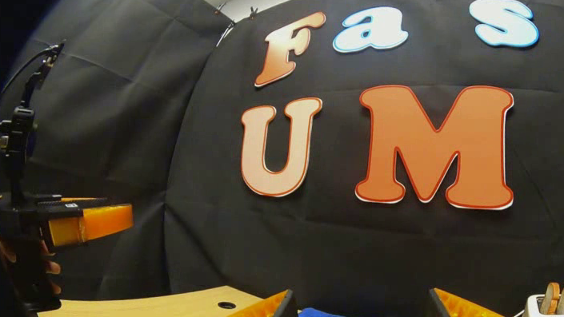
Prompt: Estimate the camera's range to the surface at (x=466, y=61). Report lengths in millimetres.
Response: The surface at (x=466, y=61) sits about 424 millimetres away.

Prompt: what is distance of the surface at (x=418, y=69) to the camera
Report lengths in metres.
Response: Roughly 0.494 metres.

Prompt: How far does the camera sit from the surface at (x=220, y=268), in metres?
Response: The camera is 0.762 metres from the surface at (x=220, y=268).

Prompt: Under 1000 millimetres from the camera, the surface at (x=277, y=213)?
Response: yes

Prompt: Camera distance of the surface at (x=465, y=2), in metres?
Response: Somewhere near 0.443 metres.

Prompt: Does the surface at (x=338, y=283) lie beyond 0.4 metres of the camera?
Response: yes

